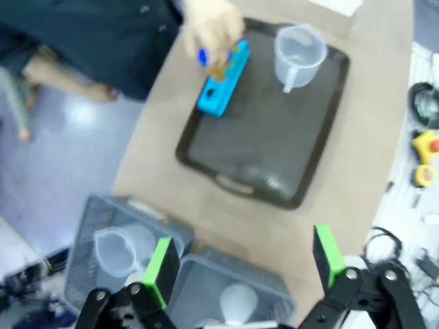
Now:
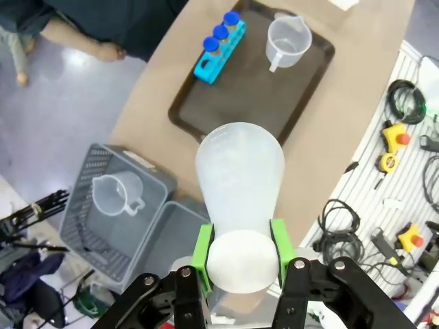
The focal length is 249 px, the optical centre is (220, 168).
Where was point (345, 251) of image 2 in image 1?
hidden
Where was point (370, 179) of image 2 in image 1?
[408, 197]
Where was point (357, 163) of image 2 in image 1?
[392, 183]
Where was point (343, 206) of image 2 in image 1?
[383, 233]
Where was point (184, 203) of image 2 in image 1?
[205, 256]
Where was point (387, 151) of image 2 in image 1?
[420, 163]
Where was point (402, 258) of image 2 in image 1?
out of view
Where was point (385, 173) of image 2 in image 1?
[422, 187]
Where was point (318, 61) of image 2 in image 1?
[335, 74]
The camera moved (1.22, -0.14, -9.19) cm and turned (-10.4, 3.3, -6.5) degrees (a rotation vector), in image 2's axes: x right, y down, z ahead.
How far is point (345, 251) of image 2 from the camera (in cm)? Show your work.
Same point in image 1: hidden, so can't triangulate
Depth ≈ 73.9 cm
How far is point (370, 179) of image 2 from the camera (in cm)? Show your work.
Same point in image 1: (408, 197)
Lens distortion: too large to triangulate
Depth ≈ 72.3 cm
